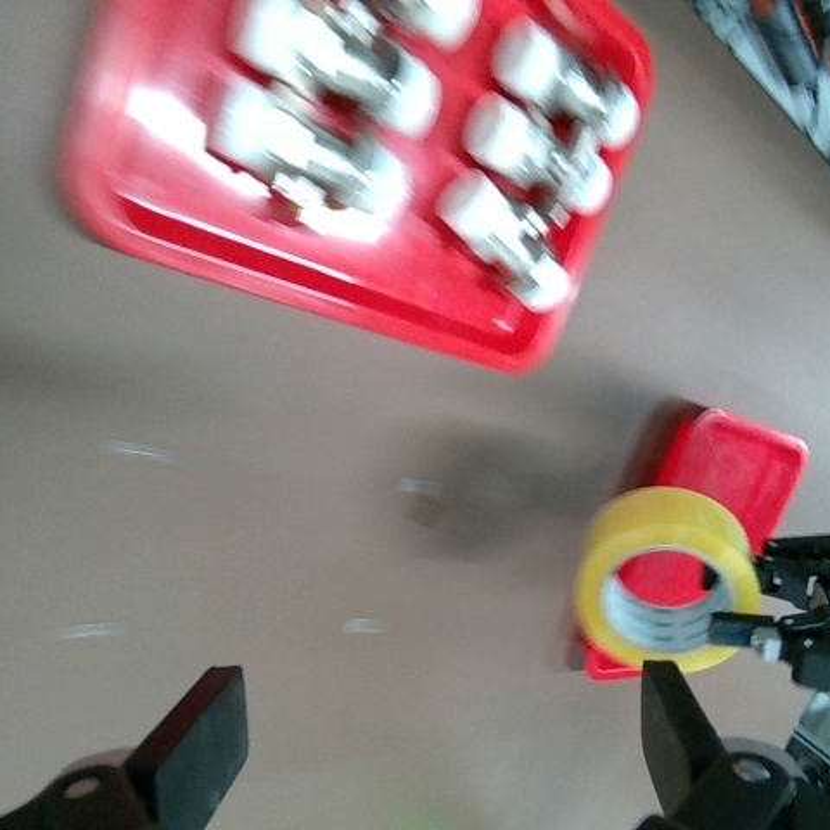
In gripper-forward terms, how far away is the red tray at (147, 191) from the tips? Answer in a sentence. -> Depth-wise, along the approach, the red tray at (147, 191) lies in front of the fingers by 21.1 cm.
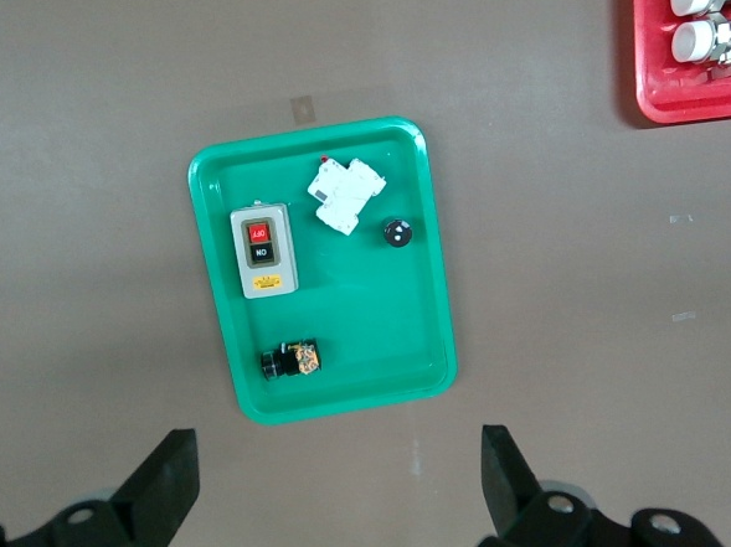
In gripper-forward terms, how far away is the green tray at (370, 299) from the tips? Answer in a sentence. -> Depth-wise, along the approach, the green tray at (370, 299) lies in front of the fingers by 41.9 cm.
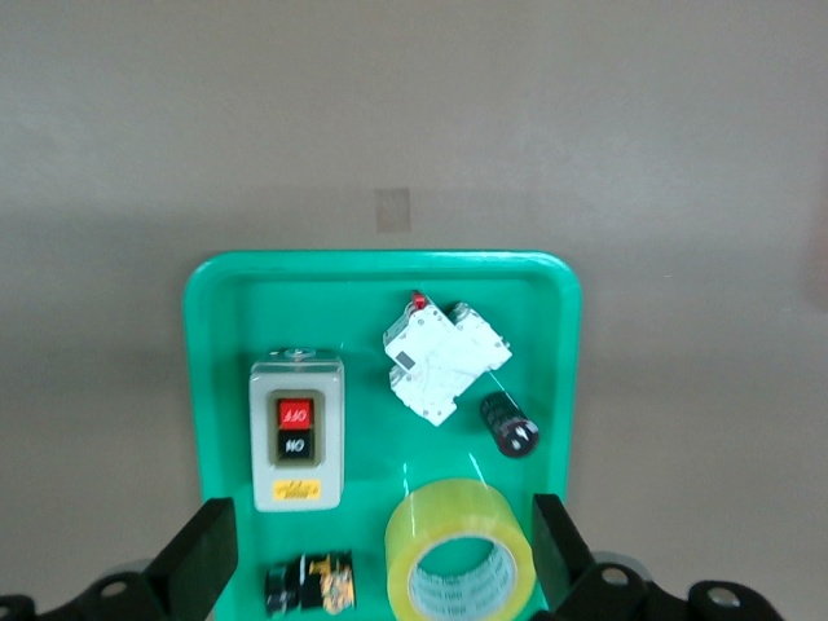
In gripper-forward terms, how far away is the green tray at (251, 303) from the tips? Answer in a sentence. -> Depth-wise, along the approach, the green tray at (251, 303) lies in front of the fingers by 18.7 cm.
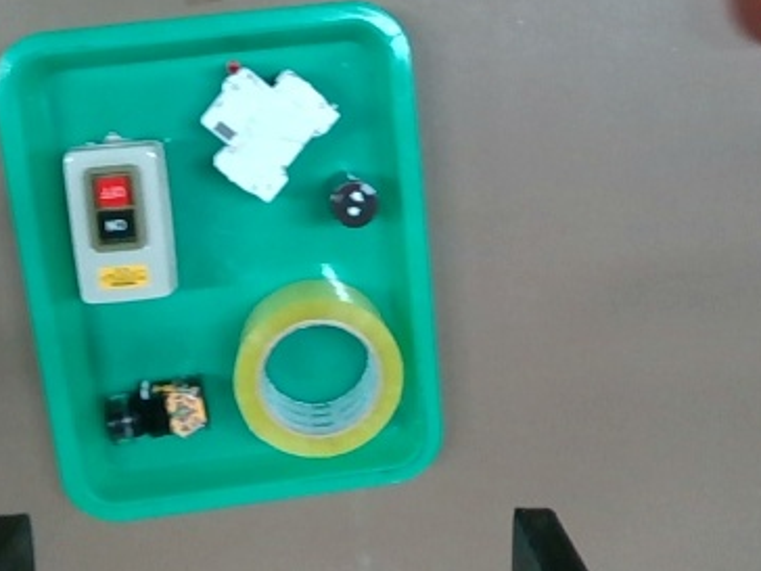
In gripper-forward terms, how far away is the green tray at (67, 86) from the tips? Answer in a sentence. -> Depth-wise, along the approach, the green tray at (67, 86) lies in front of the fingers by 37.5 cm.
